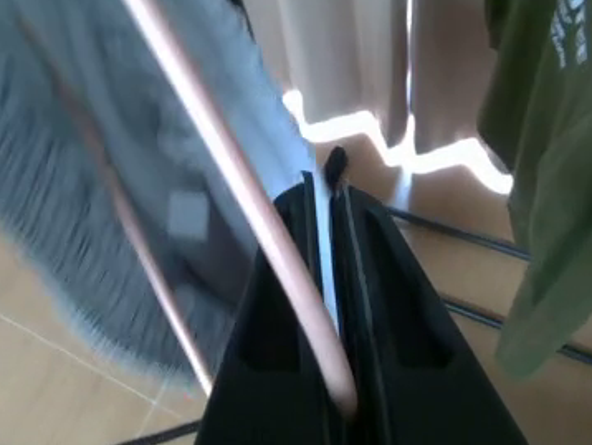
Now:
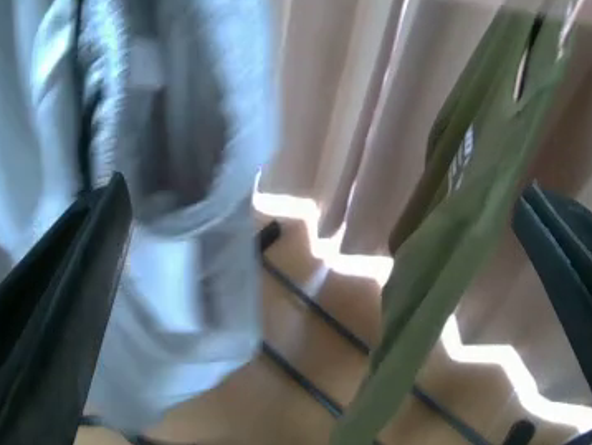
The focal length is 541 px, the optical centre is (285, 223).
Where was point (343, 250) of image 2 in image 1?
[419, 150]
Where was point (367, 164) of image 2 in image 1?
[416, 50]
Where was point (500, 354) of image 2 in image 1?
out of view
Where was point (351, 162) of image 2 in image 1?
[397, 56]
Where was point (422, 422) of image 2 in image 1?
hidden
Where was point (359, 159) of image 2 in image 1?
[405, 49]
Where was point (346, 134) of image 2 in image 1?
[381, 28]
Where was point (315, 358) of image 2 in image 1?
[434, 271]
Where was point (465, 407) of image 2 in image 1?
out of view
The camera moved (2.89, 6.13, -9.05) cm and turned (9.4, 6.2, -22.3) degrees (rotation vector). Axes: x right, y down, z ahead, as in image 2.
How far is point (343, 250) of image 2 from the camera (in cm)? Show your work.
Same point in image 1: (419, 150)
Lens distortion: small
Corrected for the turn = (419, 150) rotated by (-9.4, -6.2, 22.3) degrees = (360, 281)
Shift in y = 281 - 250 = 31 px
Pixels from centre = 281 - 223 = 58 px
Depth = (focal length * move down - pixels from centre * move ahead) / shift = (541 * 6.13 - 58 * (-9.05)) / 31 = (3316.33 - (-524.9)) / 31 = 3841.23 / 31 = 123.9 cm
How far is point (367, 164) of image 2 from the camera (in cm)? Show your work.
Same point in image 1: (416, 50)
Lens distortion: small
Corrected for the turn = (416, 50) rotated by (-9.4, -6.2, 22.3) degrees = (390, 192)
Shift in y = 192 - 164 = 28 px
Pixels from centre = 192 - 223 = -31 px
Depth = (focal length * move down - pixels from centre * move ahead) / shift = (541 * 6.13 - (-31) * (-9.05)) / 28 = (3316.33 - 280.55) / 28 = 3035.78 / 28 = 108.4 cm
